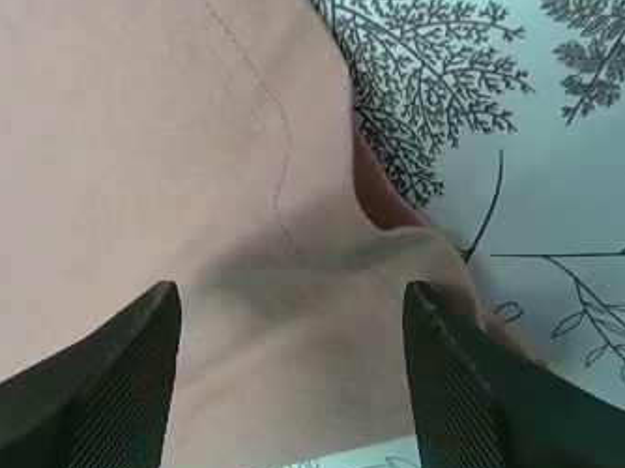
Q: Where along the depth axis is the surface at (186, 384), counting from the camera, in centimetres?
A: Somewhere near 20.3 cm.
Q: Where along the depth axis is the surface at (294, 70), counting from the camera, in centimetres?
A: Somewhere near 14.8 cm.
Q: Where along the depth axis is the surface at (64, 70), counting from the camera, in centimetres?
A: Somewhere near 17.4 cm.
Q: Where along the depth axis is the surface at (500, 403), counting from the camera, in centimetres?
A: Somewhere near 8.7 cm.
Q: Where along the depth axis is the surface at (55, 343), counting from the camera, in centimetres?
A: Somewhere near 22.4 cm.
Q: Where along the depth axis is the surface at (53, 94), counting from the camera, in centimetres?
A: Somewhere near 17.9 cm.
